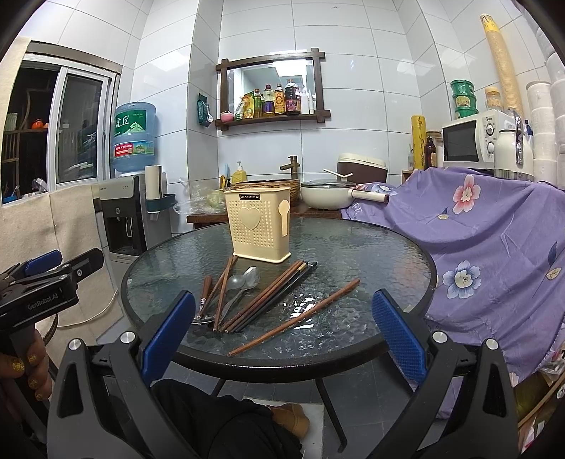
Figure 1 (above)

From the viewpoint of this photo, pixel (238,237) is 0.505 m away.
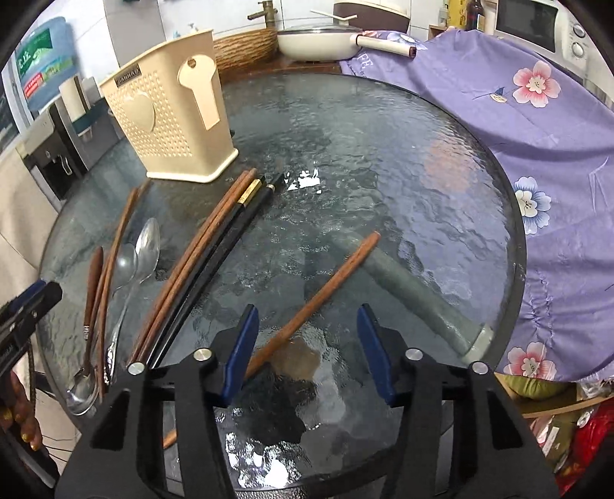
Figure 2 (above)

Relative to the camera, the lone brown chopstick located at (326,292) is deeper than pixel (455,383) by 0.087 m.
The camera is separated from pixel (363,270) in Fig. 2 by 0.159 m.
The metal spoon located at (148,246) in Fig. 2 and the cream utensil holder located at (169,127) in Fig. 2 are 0.119 m apart.
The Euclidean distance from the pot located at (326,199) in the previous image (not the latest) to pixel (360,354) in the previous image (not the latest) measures 0.848 m.
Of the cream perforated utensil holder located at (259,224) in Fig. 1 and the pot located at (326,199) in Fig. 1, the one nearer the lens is the cream perforated utensil holder.
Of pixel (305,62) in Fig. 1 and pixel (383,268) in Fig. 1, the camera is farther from pixel (305,62) in Fig. 1.
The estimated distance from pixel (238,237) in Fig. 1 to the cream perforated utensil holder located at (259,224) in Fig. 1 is 0.075 m.
